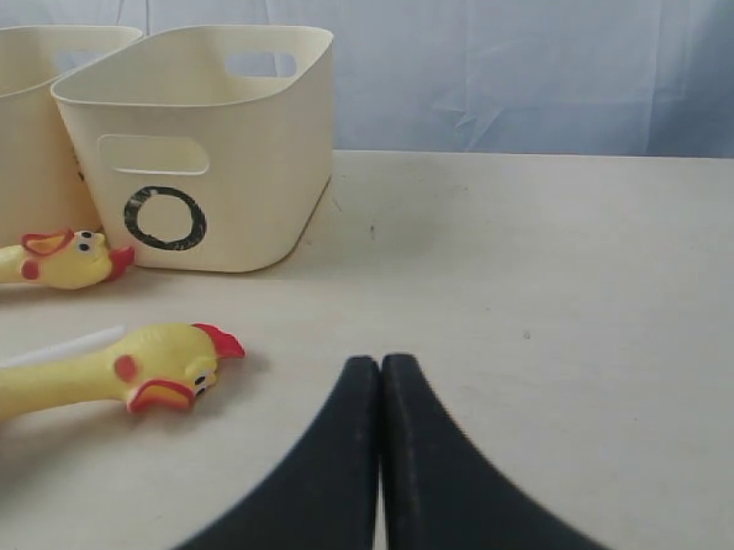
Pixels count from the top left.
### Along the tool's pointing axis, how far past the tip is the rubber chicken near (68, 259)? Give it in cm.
31.5 centimetres.

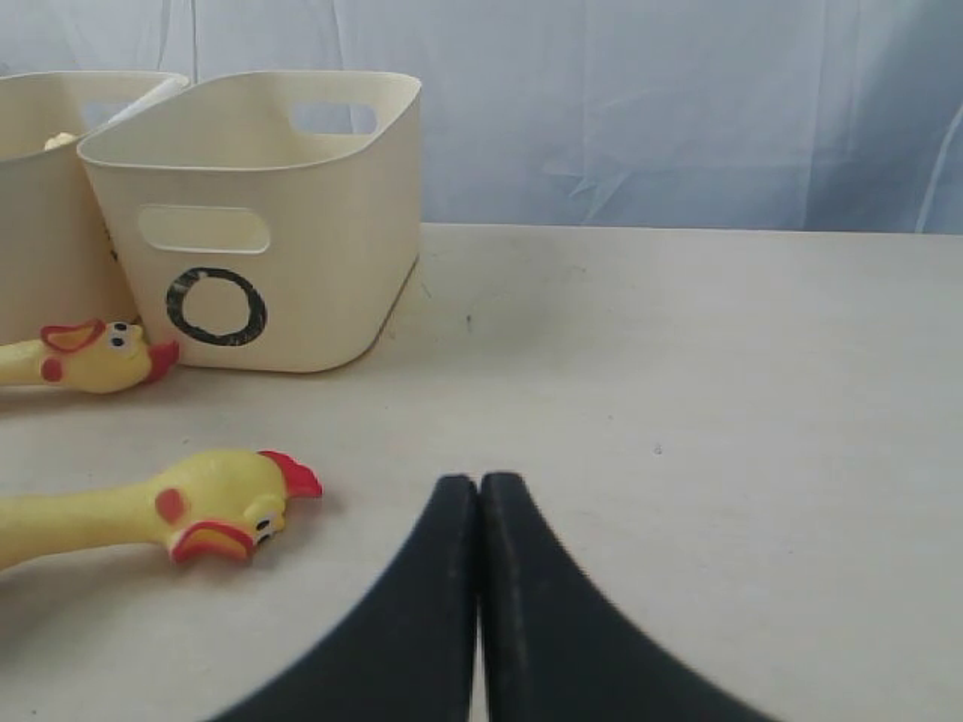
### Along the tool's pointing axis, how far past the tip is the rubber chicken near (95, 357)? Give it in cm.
31.4 centimetres.

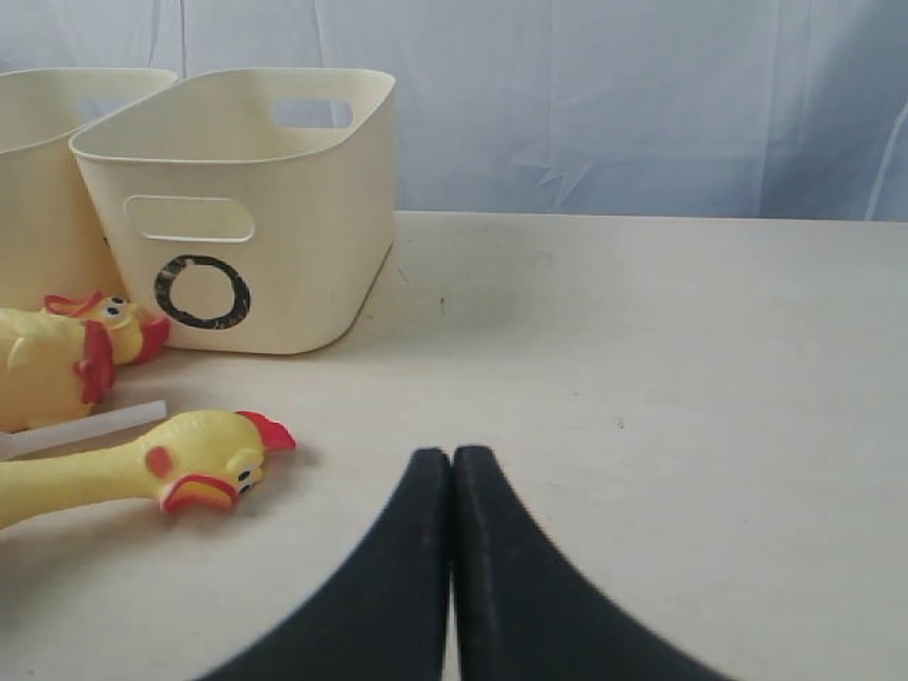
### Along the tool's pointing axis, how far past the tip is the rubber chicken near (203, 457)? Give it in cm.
20.2 centimetres.

